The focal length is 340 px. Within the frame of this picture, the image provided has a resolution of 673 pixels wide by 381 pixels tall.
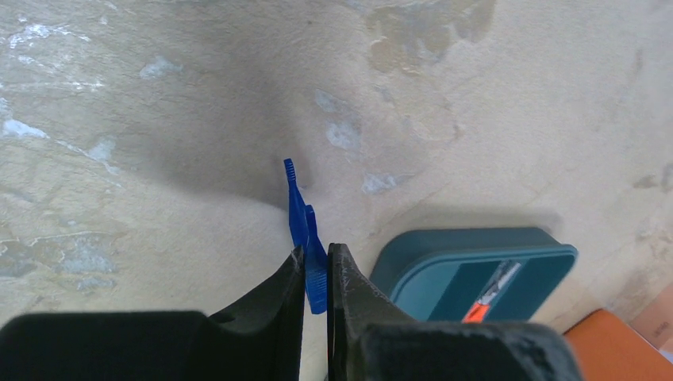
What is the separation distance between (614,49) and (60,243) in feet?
0.904

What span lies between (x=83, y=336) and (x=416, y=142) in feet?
0.502

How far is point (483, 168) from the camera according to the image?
0.195 meters

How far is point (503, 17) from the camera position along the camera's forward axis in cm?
14.4

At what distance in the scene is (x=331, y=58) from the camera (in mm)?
129

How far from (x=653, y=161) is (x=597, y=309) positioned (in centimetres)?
24.4

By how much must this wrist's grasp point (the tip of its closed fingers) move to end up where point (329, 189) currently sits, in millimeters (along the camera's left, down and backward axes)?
(-2, -27, -17)

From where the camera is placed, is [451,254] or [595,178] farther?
[595,178]

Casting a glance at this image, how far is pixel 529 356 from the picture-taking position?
31 mm

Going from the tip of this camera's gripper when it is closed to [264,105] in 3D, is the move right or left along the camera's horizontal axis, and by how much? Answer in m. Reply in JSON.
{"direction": "left", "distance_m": 0.022}

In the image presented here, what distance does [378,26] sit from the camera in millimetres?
128

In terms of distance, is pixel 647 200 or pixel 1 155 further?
pixel 647 200

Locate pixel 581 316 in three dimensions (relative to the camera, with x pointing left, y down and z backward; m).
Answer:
(-0.294, 0.150, -0.413)

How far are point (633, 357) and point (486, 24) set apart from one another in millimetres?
430

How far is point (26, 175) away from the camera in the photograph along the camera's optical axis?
4.55 inches

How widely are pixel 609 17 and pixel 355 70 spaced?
13.4 cm

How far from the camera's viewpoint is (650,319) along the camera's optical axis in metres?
0.490

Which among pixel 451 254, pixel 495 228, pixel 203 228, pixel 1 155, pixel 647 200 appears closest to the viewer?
pixel 1 155

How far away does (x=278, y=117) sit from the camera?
0.135m

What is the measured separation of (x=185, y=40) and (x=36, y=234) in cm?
9.5

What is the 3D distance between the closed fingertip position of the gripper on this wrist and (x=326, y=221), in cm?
3.0

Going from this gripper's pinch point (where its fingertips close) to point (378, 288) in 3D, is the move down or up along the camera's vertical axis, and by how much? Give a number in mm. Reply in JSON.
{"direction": "down", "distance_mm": 31}

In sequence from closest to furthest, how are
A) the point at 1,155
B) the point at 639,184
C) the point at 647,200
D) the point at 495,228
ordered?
the point at 1,155, the point at 495,228, the point at 639,184, the point at 647,200

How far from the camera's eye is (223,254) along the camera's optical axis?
0.165m

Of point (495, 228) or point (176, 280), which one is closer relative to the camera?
point (176, 280)

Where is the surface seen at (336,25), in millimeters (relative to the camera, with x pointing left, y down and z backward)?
(2, -61, -123)

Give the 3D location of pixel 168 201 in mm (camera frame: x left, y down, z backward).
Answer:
(71, 3, -139)
